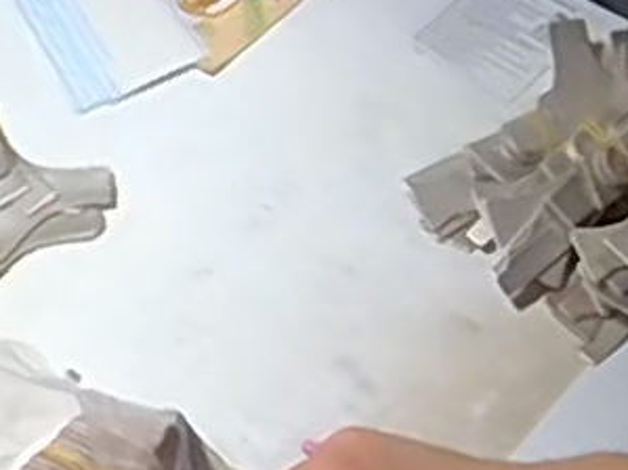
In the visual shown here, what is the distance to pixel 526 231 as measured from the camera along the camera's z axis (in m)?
0.770

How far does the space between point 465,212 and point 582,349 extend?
4.42 inches

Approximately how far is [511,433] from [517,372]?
3.7 cm

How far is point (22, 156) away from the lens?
0.855 m

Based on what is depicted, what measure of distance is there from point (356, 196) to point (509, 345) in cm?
14.0

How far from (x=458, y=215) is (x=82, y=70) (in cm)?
27.2

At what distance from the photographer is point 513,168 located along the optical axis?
81.5cm

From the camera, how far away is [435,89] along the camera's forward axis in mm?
873

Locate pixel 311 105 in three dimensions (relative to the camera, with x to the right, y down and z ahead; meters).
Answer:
(-0.001, -0.084, 0.867)

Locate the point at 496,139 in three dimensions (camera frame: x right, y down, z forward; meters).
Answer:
(0.114, -0.060, 0.822)

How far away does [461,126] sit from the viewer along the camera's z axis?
850 millimetres

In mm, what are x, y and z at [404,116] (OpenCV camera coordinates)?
(59, -77, 862)

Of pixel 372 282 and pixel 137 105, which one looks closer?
pixel 372 282

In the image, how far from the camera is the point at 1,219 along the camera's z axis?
81.0 centimetres

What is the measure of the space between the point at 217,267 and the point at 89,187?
9.7 centimetres

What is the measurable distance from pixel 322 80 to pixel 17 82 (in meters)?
0.202

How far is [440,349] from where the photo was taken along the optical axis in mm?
759

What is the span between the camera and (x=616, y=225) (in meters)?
0.748

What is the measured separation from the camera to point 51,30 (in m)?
0.904
